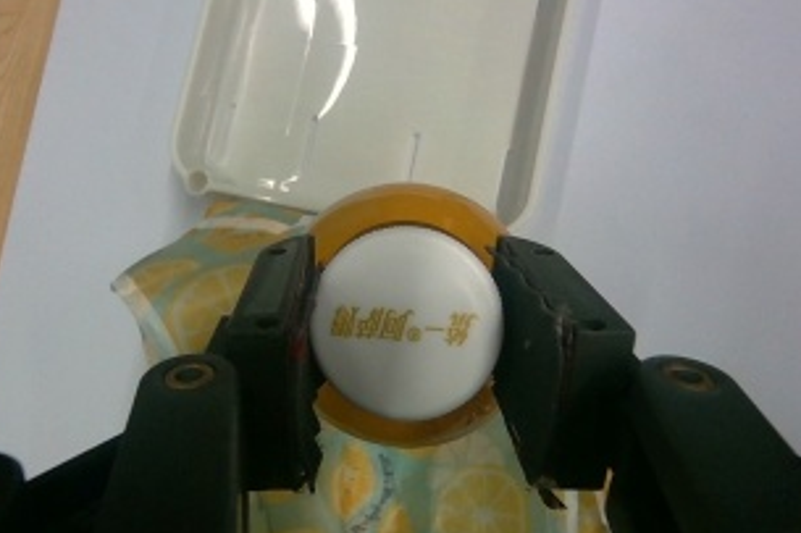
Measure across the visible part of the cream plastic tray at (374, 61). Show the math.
Real size ≈ 20.8 cm
Opposite edges: (192, 64), (546, 87)
Apparent size = √((546 - 192)² + (87 - 64)²) = 355 px
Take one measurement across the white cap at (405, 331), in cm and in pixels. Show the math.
Real size ≈ 3.1 cm
Opposite edges: (405, 227), (405, 418)
Apparent size = 418 - 227 = 191 px
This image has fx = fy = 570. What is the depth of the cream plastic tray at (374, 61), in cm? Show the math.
Distance from the camera = focal length × real size / apparent size = 570 × 20.8 / 355 = 33.4 cm
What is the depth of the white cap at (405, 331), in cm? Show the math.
Distance from the camera = focal length × real size / apparent size = 570 × 3.1 / 191 = 9.3 cm
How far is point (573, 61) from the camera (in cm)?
32.8
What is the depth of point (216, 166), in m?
0.358
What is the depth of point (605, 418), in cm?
7.7
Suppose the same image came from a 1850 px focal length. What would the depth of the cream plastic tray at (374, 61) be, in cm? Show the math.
Distance from the camera = focal length × real size / apparent size = 1850 × 20.8 / 355 = 108.4 cm
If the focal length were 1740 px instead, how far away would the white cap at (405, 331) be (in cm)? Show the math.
Distance from the camera = focal length × real size / apparent size = 1740 × 3.1 / 191 = 28.2 cm
